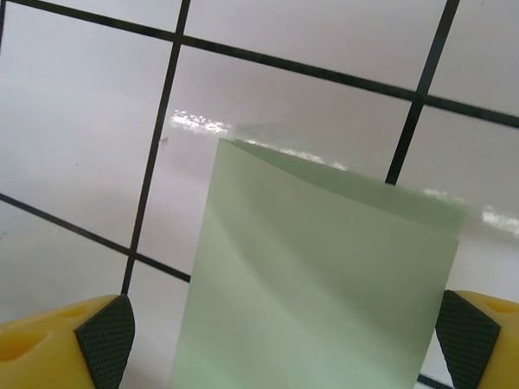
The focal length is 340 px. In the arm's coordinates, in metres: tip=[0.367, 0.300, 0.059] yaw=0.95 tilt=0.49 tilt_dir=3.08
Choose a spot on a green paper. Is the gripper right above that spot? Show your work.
Green paper: at (323, 263)
Where the gripper would land: (314, 264)
Offset right in the image ≈ 0.004 m
Offset up in the image ≈ 0.002 m
Image right, in the arm's axes = (cos(yaw), sin(yaw)) = (cos(0.95), sin(0.95)) = (0.582, 0.813)
Image up, in the arm's axes = (-sin(yaw), cos(yaw)) = (-0.813, 0.582)
Move = offset right × image right + offset up × image up = 0.004 × (0.582, 0.813) + 0.002 × (-0.813, 0.582) = (0.001, 0.004) m
Goal = tip + move = (0.367, 0.300) + (0.001, 0.004) = (0.368, 0.304) m
Length of the move = √(0.001² + 0.004²) = 0.004 m
Lined up (within 0.02 m)? 0.004 < 0.02, so yes
